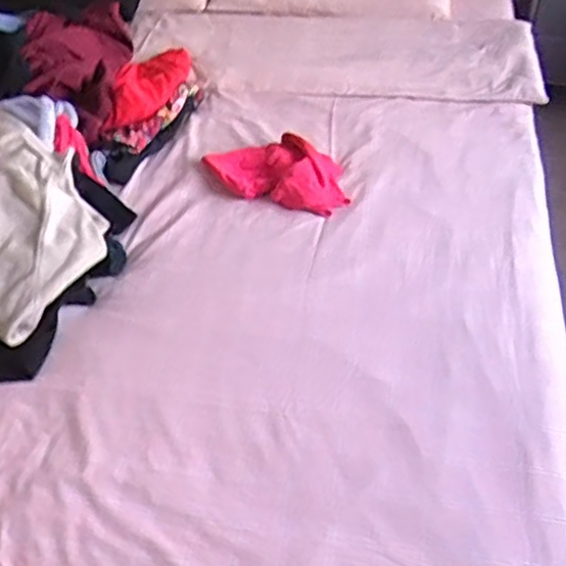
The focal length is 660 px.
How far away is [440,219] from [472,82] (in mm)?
501

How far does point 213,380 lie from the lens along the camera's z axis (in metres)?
1.124

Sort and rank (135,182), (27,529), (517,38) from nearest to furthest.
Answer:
1. (27,529)
2. (135,182)
3. (517,38)

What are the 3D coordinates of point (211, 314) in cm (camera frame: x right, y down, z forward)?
(-13.1, 5.8, 123.1)

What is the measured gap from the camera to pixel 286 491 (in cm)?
98.6

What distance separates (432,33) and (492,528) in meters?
1.336

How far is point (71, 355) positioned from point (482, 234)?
81.2 centimetres

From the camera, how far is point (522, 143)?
147.9cm

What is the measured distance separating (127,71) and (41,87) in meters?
0.210

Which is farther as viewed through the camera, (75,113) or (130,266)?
(75,113)

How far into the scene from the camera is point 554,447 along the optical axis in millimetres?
995

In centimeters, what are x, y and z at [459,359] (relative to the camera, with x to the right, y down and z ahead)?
(30.2, 13.1, 112.9)

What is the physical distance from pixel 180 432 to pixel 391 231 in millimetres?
577

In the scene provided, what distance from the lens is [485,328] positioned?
1.160m

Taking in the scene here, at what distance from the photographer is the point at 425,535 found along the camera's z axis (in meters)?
0.932

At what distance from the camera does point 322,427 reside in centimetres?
106.0

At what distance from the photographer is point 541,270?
1187mm

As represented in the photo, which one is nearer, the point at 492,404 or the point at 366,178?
the point at 492,404

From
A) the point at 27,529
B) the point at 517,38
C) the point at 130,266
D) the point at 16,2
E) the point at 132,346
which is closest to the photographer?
the point at 27,529

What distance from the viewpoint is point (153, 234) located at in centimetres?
137.7

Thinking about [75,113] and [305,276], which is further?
[75,113]

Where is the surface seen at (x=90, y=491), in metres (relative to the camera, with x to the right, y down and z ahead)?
(-0.292, 0.318, 1.002)

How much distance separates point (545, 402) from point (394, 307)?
1.001 feet
